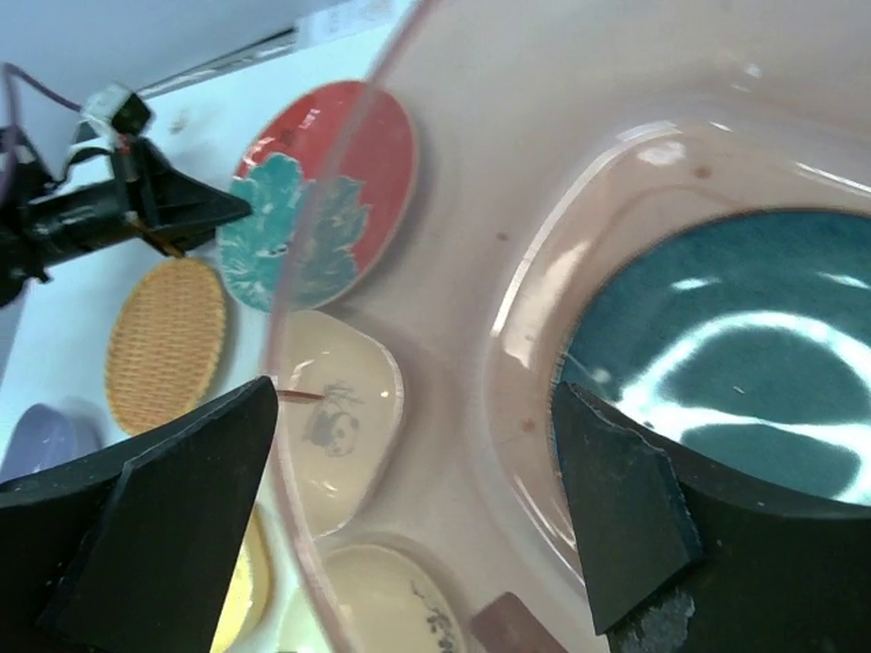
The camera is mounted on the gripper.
In this wrist-cam shot, is the cream plate at (343, 436) on the left or the right side of the fingers? Return JSON. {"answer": "left"}
Based on this wrist cam shot, is the round dark teal plate at (727, 339) left of where the TCP is now? Return JSON. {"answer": false}
The cream plate at (343, 436) — how far ahead of the fingertips along the approach axis (centimeters)? Return JSON. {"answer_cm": 11.2}
